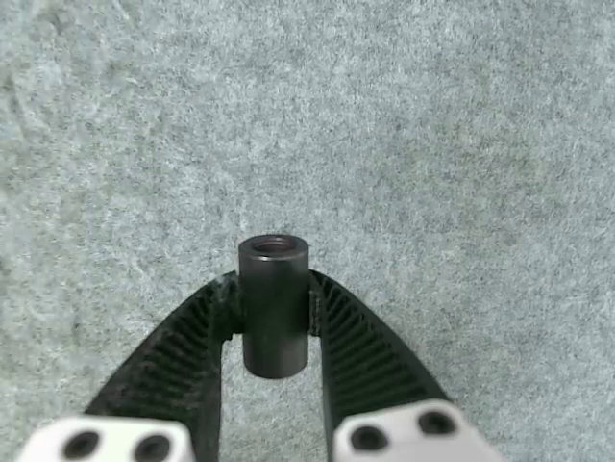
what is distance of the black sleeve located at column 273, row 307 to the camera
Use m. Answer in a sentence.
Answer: The estimated depth of the black sleeve located at column 273, row 307 from the camera is 0.125 meters.
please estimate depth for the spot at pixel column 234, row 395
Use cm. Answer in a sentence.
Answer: Looking through the camera, the spot at pixel column 234, row 395 is about 22.3 centimeters away.
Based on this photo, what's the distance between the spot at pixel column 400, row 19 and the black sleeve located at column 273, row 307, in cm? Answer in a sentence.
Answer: The 3D distance between the spot at pixel column 400, row 19 and the black sleeve located at column 273, row 307 comes to 15.2 centimeters.
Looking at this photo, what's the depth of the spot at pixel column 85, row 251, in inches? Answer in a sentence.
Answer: Along the camera's viewing axis, the spot at pixel column 85, row 251 is 7.8 inches out.
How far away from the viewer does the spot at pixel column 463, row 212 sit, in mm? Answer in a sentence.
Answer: The spot at pixel column 463, row 212 has a depth from the camera of 225 millimeters.
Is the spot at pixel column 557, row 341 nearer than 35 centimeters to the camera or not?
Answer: yes
